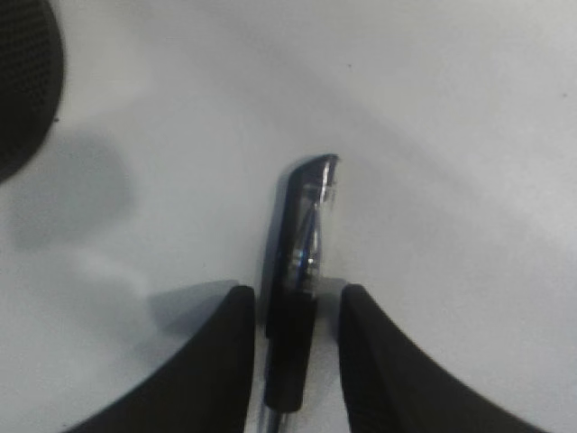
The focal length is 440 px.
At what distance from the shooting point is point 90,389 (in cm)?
12.0

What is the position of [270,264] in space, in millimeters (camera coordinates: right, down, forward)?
(-5, 17, 119)

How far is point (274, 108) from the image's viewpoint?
0.119m

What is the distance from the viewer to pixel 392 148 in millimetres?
119

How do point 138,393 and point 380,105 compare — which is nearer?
point 138,393

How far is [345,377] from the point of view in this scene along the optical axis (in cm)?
10.9

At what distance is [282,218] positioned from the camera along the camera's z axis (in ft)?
0.389

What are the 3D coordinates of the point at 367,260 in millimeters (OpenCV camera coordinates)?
(21, 16, 120)

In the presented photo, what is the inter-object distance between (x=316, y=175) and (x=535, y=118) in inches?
2.37

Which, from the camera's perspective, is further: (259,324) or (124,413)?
(259,324)

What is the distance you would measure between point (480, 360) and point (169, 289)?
0.086 metres

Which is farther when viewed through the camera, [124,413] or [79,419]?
[79,419]

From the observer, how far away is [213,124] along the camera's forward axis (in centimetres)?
11.9

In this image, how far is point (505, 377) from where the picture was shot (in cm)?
12.0

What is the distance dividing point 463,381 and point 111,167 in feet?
0.363

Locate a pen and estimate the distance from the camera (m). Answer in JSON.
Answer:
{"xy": [302, 271], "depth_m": 0.117}

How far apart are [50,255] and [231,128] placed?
0.195ft

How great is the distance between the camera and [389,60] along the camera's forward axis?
0.119 metres
